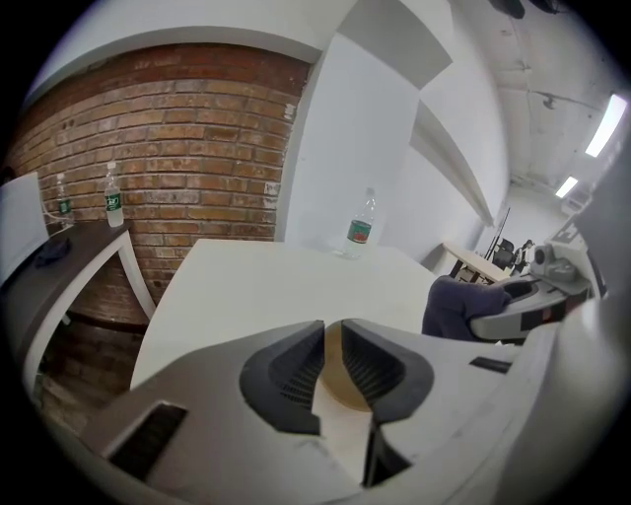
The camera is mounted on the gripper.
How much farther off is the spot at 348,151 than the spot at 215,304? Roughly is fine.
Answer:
21 centimeters
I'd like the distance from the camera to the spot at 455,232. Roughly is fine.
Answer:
156 centimeters
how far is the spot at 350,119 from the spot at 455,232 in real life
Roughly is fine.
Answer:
207 centimeters
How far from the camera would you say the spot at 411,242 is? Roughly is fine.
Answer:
116 centimeters
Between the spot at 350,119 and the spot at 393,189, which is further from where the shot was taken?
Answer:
The spot at 393,189
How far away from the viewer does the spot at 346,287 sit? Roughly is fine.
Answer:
33 centimeters
